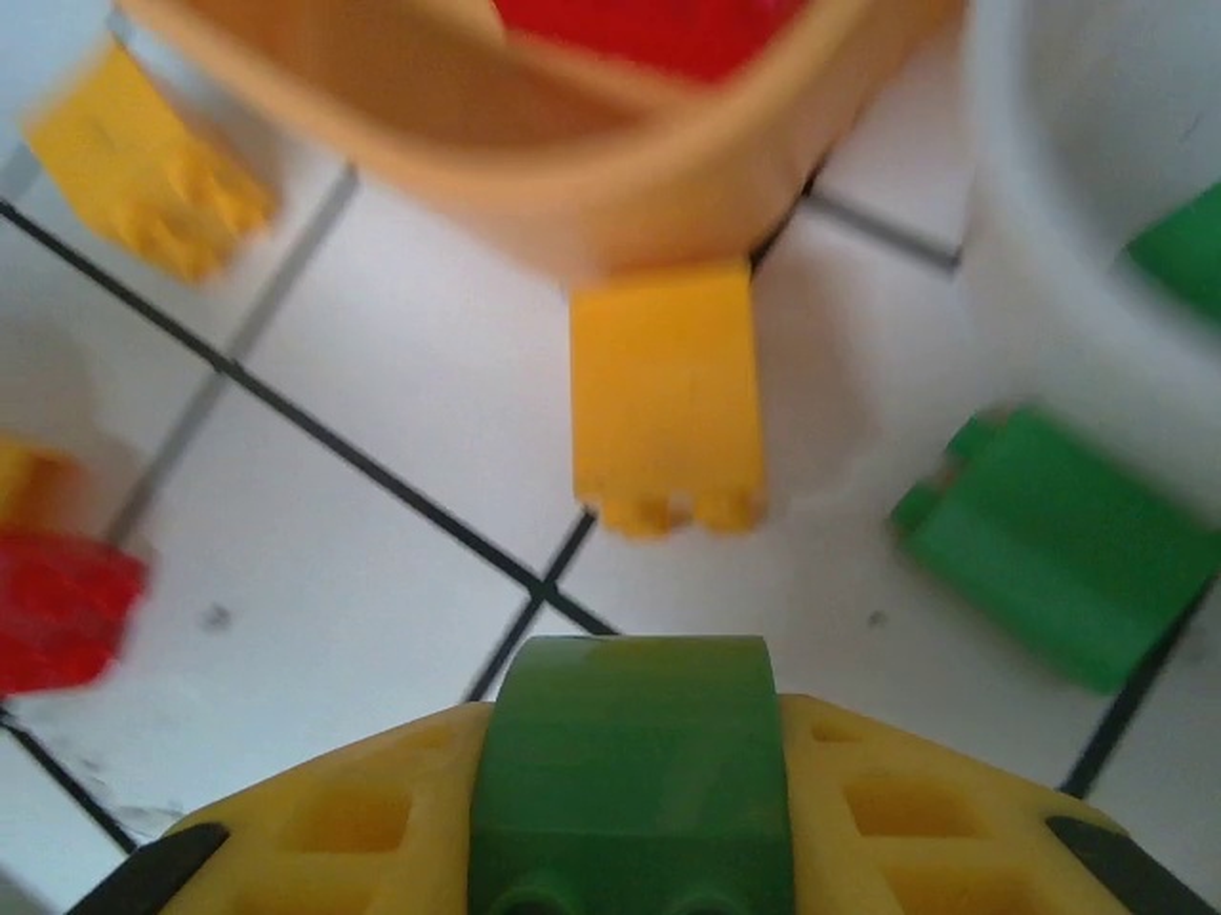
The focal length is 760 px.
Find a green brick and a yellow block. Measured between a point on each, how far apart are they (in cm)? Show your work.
Green brick: pixel (626, 732), depth ≈ 7.6 cm
Yellow block: pixel (666, 393), depth ≈ 12.6 cm
Gap in the image plane ≈ 4.0 cm
Depth gap = 12.6 - 7.6 = 5.0 cm
Total distance = √(gap in the image plane² + depth gap²) = √(4.0² + 5.0²) = 6.4 cm
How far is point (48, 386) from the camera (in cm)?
19.7
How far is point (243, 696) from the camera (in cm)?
16.8
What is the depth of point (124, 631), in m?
0.177
